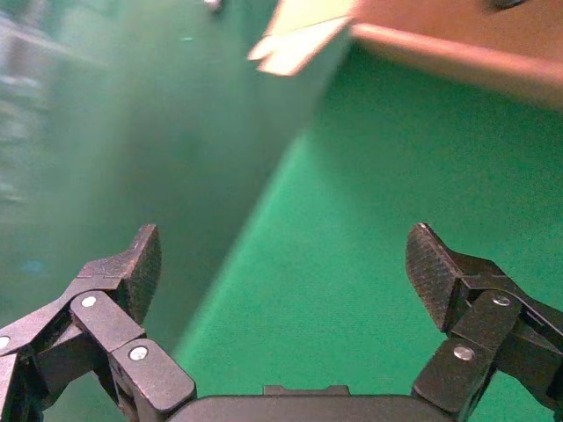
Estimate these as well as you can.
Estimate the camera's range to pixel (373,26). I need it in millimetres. I'd estimate 220 millimetres.
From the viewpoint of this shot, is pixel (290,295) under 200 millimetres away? No
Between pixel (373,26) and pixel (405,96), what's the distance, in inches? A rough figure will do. They're about 2 inches apart.
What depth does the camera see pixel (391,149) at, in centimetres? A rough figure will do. Pixel (391,149) sits about 26 centimetres away.
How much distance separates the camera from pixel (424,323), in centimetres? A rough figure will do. Roughly 24 centimetres.
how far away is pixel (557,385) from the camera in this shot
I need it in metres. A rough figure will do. About 0.10 metres.
